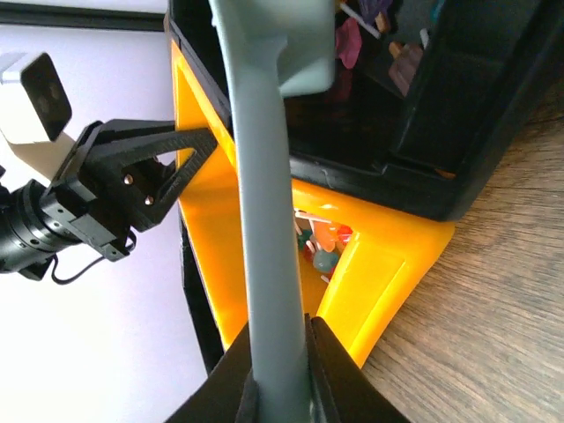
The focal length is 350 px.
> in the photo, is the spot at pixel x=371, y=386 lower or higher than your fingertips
Lower
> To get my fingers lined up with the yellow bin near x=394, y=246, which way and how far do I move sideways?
0.035 m to the right
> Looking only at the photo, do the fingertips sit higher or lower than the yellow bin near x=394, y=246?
Lower
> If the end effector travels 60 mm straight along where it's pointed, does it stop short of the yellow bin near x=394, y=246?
No
